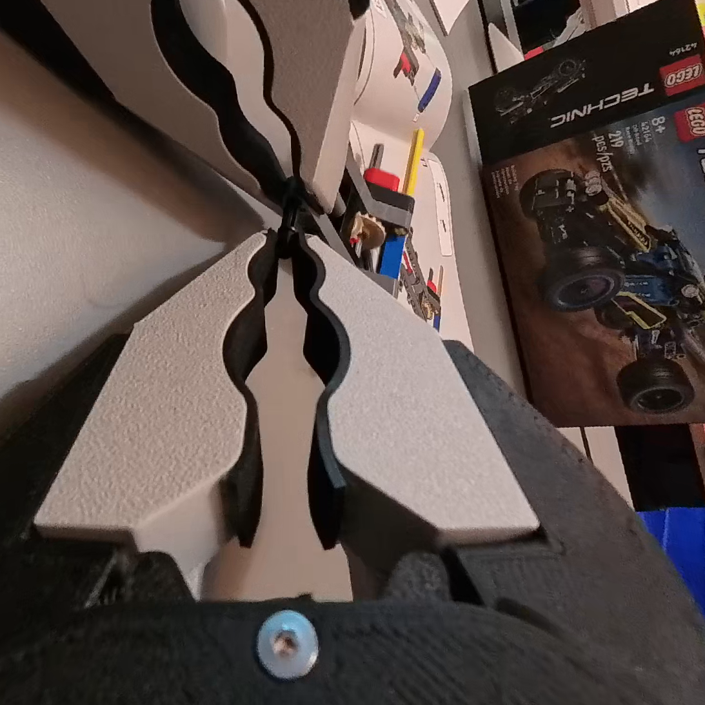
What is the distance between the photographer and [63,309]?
10.6 cm

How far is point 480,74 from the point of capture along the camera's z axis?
1.444 ft

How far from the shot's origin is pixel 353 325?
3.85 inches

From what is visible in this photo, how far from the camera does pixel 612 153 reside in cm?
34.4

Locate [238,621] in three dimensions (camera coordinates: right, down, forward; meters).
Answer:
(-0.012, 0.026, 0.055)

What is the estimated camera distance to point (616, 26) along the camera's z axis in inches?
13.27

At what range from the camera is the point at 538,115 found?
365 mm

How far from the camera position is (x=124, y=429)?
0.074m

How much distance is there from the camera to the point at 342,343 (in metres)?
0.094

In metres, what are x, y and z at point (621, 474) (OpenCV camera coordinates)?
(0.291, 0.125, 0.655)

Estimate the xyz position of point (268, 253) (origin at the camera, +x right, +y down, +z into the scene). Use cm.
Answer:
(-2.1, -2.4, 11.8)

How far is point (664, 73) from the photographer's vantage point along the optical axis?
326 millimetres
